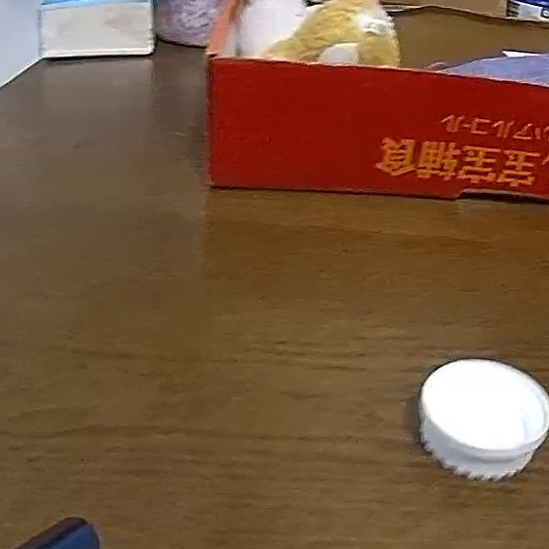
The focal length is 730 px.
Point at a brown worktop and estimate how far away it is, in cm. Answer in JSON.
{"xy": [44, 298], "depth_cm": 27.5}
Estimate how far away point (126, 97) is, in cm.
48.6
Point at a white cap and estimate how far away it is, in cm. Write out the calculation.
Pixel: (486, 419)
Endpoints: (418, 398), (544, 440)
Apparent span = √((544 − 418)² + (440 − 398)²) = 133 px
True span ≈ 4.0 cm
Distance = focal length × true span / apparent span = 730 × 4.0 / 133 = 22.0 cm
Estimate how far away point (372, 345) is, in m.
0.267
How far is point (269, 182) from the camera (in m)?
0.364
